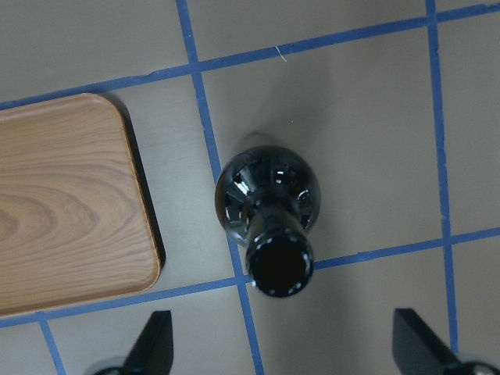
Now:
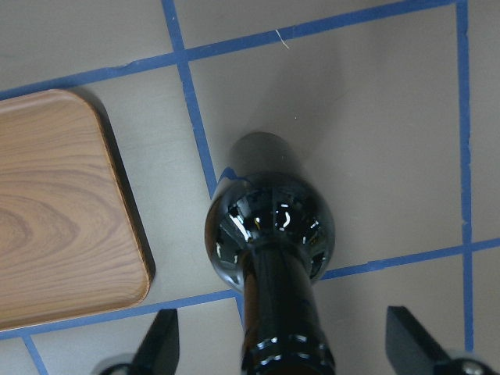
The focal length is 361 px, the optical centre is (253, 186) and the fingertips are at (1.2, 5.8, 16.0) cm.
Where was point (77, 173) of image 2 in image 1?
[101, 168]
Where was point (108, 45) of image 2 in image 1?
[134, 57]
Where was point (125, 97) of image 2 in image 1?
[146, 101]
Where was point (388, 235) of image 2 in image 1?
[375, 228]
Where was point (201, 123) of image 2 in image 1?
[211, 125]
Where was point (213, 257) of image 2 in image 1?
[224, 221]
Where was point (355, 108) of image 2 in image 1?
[344, 114]
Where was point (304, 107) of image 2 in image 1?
[299, 112]
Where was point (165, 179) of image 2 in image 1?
[177, 174]
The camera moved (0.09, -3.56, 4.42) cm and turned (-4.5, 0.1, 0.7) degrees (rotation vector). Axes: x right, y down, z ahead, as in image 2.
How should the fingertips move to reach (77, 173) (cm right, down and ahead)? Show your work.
Match in image 1: (101, 168)
Lens distortion: small
With the camera's turn undone = (101, 168) rotated by (4.5, -0.1, -0.7) degrees = (99, 141)
Shift in y = 141 - 173 = -32 px
Pixels from centre = 141 - 186 = -45 px
Depth = (focal length * move down - pixels from centre * move ahead) / shift = (361 * (-3.56) - (-45) * 4.42) / (-32) = (-1285.16 - (-198.9)) / (-32) = -1086.26 / (-32) = 33.9 cm
Right of the camera = (x - centre x) * depth / focal length = (77 - 253) * 33.9 / 361 = -16.5 cm
Down from the camera = (y - centre y) * depth / focal length = (173 - 186) * 33.9 / 361 = -1.2 cm
From the fingertips = (right, down, depth) - fingertips = (-16.5, -1.2, 33.9) - (1.2, 5.8, 16.0) = (-17.7, -7.0, 17.9) cm
Between the fingers? no
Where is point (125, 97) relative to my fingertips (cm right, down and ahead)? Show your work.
Match in image 1: (146, 101)
Lens distortion: small
With the camera's turn undone = (146, 101) rotated by (4.5, -0.1, -0.7) degrees = (142, 72)
Shift in y = 72 - 97 = -25 px
Pixels from centre = 72 - 186 = -114 px
Depth = (focal length * move down - pixels from centre * move ahead) / shift = (361 * (-3.56) - (-114) * 4.42) / (-25) = (-1285.16 - (-503.88)) / (-25) = -781.28 / (-25) = 31.3 cm
Right of the camera = (x - centre x) * depth / focal length = (125 - 253) * 31.3 / 361 = -11.1 cm
Down from the camera = (y - centre y) * depth / focal length = (97 - 186) * 31.3 / 361 = -7.7 cm
From the fingertips = (right, down, depth) - fingertips = (-11.1, -7.7, 31.3) - (1.2, 5.8, 16.0) = (-12.3, -13.5, 15.3) cm
Between the fingers? no
